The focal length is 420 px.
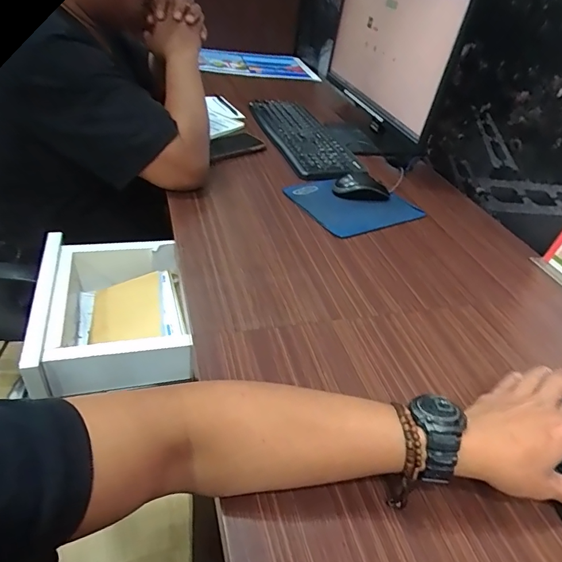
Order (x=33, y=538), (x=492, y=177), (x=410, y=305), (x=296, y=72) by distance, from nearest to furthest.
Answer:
(x=33, y=538) < (x=410, y=305) < (x=492, y=177) < (x=296, y=72)

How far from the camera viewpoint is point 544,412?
36.1cm

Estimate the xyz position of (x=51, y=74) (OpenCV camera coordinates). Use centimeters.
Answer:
(-36.9, -33.2, 67.9)

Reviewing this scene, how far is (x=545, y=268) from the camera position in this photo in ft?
2.305

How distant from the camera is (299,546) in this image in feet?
1.060

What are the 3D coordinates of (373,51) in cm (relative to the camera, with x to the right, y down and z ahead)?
(21.6, -53.7, 98.7)

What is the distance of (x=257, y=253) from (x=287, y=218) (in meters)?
0.099

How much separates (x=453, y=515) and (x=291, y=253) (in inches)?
15.08

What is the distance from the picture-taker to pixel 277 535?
325mm

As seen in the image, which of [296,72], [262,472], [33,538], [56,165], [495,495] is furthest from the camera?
[296,72]

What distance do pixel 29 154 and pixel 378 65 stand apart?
782 mm

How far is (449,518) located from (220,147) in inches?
30.40

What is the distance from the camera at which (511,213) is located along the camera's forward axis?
0.810 metres

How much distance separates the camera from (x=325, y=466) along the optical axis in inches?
12.91

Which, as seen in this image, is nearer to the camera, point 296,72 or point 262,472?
point 262,472

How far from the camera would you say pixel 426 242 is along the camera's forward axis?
2.327 feet

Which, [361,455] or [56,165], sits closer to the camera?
[361,455]

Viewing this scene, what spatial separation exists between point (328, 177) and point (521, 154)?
13.85 inches

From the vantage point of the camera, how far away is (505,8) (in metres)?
0.779

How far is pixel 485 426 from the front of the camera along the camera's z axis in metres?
0.344

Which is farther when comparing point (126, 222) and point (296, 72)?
point (296, 72)

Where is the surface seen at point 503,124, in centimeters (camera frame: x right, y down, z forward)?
(42.2, -29.8, 80.3)

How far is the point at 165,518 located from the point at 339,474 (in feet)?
2.848
